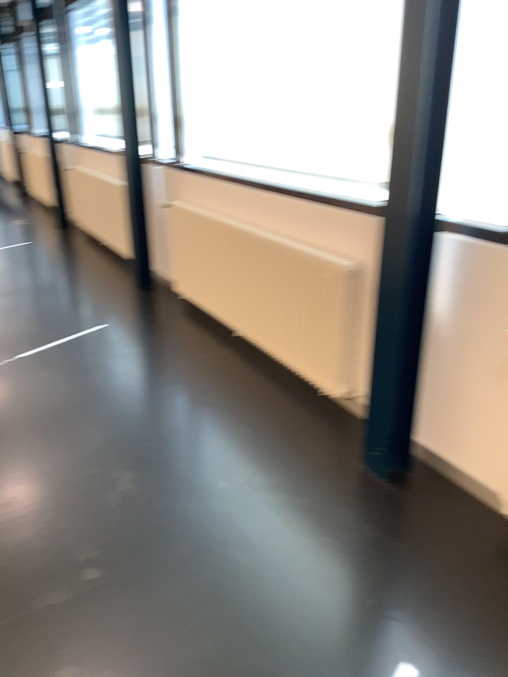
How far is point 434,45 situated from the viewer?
1.95 m

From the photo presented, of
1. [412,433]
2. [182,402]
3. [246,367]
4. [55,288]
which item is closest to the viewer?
[412,433]

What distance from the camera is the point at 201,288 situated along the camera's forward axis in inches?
154

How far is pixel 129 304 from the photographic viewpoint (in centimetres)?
468

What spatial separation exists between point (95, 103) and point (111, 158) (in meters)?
0.50

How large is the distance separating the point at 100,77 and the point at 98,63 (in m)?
0.11

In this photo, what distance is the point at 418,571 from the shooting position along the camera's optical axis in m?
2.03

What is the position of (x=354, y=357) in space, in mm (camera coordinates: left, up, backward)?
(-426, -109, -2355)

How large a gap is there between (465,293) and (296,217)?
1.13 meters

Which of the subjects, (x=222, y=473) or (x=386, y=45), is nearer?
(x=386, y=45)

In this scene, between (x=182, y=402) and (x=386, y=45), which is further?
(x=182, y=402)

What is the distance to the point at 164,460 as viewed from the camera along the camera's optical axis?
8.79 feet

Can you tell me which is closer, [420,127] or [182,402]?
[420,127]

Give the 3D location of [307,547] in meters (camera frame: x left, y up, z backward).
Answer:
(-0.21, -0.82, -2.14)

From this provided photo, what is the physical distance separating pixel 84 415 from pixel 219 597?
148 centimetres

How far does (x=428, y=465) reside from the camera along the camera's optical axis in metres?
2.53

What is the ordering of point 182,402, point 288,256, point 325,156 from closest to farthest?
point 325,156 → point 288,256 → point 182,402

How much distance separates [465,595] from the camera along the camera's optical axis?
6.37 feet

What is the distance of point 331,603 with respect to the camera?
74.8 inches

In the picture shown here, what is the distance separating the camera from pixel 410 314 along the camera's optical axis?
2.41m

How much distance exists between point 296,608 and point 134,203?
3682 millimetres

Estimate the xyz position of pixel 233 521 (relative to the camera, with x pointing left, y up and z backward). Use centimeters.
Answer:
(8, -77, -228)

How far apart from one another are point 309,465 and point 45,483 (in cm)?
120
